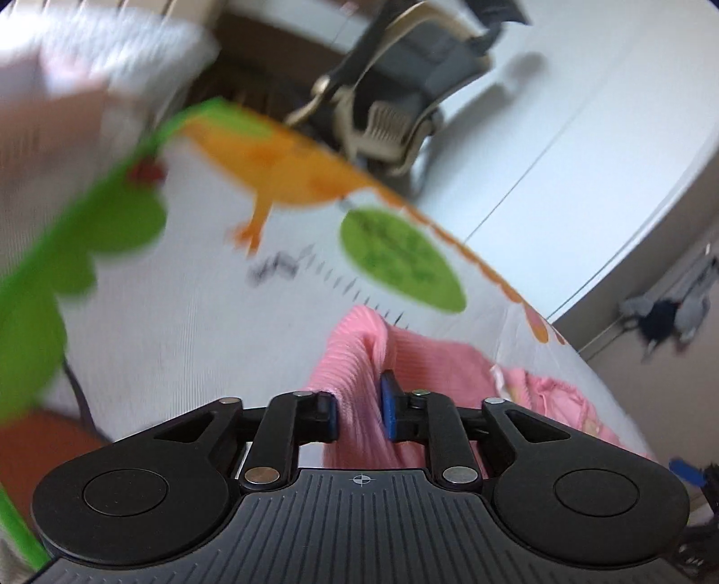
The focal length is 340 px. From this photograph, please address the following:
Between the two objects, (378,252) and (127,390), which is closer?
(127,390)

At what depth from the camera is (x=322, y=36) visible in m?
1.00

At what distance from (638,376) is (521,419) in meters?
1.30

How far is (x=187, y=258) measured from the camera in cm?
21.8

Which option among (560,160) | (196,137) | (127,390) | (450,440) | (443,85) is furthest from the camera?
(443,85)

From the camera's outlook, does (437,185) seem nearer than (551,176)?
No

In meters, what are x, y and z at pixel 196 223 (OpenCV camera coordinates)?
(-0.132, -0.059, 0.241)

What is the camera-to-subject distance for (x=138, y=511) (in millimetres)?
42

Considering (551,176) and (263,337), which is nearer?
(263,337)

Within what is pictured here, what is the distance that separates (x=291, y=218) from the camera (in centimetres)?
30.6

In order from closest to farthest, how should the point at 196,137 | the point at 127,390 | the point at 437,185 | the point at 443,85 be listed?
the point at 127,390 < the point at 196,137 < the point at 443,85 < the point at 437,185

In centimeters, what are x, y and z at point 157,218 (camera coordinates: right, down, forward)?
(-16.0, -6.3, 22.2)

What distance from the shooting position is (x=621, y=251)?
0.62m

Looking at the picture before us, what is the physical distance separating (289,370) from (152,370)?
0.08m

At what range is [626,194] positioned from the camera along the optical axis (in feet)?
1.99

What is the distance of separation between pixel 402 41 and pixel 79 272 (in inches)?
34.57

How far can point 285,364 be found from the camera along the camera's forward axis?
20.3 centimetres

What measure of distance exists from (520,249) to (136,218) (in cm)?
91.6

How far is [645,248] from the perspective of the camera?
0.62 meters

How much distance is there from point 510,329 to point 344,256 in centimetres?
22.3

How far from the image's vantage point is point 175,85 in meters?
0.48

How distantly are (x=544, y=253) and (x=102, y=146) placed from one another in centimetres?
94.4

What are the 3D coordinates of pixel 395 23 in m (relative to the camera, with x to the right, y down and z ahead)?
(0.081, -0.666, 0.607)
